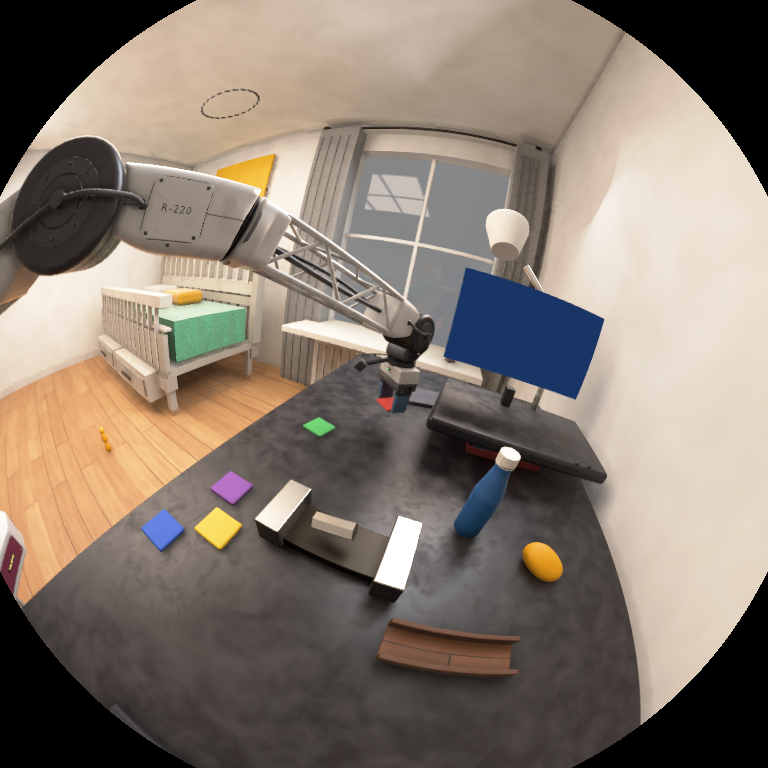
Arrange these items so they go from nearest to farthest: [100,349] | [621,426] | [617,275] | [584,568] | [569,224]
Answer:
[584,568] → [621,426] → [617,275] → [569,224] → [100,349]

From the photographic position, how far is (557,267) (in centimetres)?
123.0

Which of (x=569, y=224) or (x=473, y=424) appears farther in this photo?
(x=569, y=224)

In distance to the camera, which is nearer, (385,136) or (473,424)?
(473,424)

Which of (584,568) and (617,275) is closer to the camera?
(584,568)

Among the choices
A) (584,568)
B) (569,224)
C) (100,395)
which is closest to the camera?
(584,568)

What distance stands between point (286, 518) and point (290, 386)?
7.188ft

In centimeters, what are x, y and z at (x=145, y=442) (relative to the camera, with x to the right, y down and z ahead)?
(-158.7, 38.9, 115.9)

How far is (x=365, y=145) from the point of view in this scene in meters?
1.647

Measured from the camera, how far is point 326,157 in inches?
64.15

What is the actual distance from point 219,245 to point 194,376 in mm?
2564

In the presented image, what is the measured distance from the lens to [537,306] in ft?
1.929

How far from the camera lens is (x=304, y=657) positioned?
0.539ft

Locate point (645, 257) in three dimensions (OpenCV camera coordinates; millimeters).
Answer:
(811, -392, 427)

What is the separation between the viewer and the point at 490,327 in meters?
0.647

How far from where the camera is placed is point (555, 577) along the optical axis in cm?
27.5

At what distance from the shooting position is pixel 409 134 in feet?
4.968

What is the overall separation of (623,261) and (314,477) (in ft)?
3.815

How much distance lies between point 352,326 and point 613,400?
2052 millimetres

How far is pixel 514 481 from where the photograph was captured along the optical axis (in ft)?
1.789

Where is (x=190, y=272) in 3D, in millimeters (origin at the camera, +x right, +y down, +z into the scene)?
(-2251, -1297, 2205)

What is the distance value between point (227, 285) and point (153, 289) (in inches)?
46.51

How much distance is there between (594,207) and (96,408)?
361.3 cm
